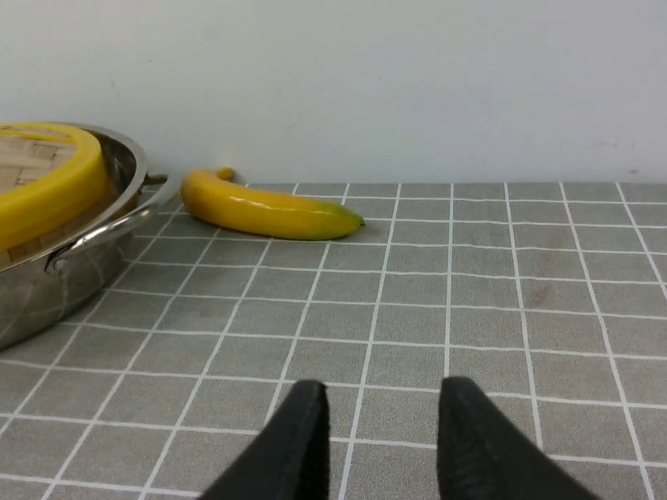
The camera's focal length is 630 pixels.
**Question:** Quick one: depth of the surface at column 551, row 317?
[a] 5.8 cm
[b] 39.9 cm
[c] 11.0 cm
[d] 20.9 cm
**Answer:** b

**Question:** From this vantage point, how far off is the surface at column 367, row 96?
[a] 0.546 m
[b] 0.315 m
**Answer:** a

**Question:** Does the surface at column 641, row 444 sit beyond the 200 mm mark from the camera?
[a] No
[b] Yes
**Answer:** b

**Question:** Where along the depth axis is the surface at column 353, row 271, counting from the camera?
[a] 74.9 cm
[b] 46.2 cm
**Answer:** b

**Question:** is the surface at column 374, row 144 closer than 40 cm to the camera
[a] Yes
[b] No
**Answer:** b

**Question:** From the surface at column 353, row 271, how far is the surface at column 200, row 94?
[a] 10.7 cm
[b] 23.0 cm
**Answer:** b

